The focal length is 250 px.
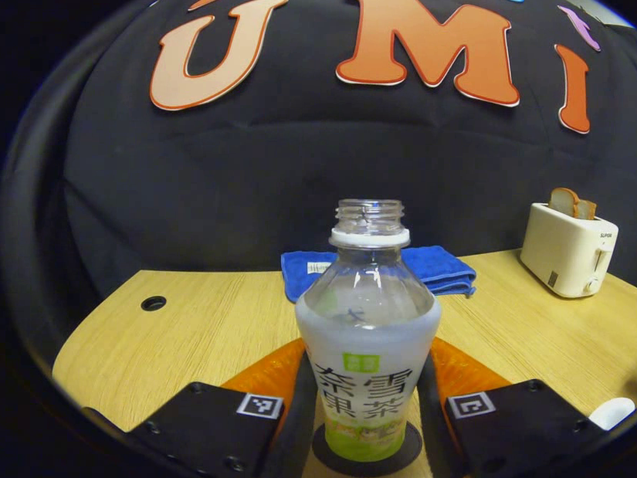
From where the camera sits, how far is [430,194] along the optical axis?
17.50 inches

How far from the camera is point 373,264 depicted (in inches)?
3.50

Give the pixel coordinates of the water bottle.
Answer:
(367, 334)

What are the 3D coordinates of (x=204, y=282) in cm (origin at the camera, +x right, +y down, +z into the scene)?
(-23.8, 10.1, 46.7)

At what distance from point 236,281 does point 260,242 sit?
0.103 m

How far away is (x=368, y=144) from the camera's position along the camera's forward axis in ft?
1.344

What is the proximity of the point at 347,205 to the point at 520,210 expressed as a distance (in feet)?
1.909

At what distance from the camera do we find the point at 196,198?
45.9cm

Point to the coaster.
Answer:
(368, 469)

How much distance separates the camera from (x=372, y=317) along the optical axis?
0.078 metres

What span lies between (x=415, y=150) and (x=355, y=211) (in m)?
0.400

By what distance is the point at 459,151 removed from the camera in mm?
397

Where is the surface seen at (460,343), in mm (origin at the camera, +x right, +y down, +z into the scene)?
(178, 160, 258)

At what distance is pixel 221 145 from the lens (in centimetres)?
41.5

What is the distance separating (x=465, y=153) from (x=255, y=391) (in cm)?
51.5

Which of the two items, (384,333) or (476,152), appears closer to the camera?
(384,333)

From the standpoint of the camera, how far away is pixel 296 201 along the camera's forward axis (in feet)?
1.511

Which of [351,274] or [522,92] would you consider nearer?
[351,274]
